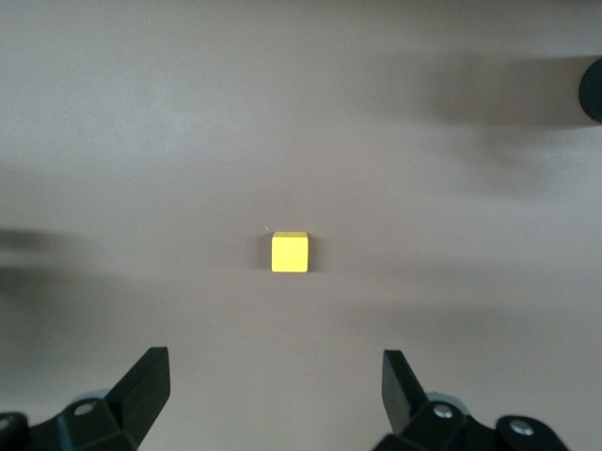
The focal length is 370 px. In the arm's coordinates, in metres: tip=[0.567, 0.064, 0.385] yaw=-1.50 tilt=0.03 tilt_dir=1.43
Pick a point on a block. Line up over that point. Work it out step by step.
Block: at (291, 252)
Going straight down, the gripper lands at: (301, 243)
Offset right in the image ≈ -0.014 m
Offset up in the image ≈ -0.012 m
Image right, in the arm's axes = (cos(yaw), sin(yaw)) = (cos(-1.50), sin(-1.50)) = (0.071, -0.997)
Image up, in the arm's axes = (-sin(yaw), cos(yaw)) = (0.997, 0.071)
Move = offset right × image right + offset up × image up = -0.014 × (0.071, -0.997) + (-0.012) × (0.997, 0.071) = (-0.013, 0.013) m
Target = tip + move = (0.567, 0.064) + (-0.013, 0.013) = (0.554, 0.077) m
Distance to move = √((-0.013)² + 0.013²) = 0.018 m
Lined up already (within 0.02 m)? 0.018 < 0.02, so yes
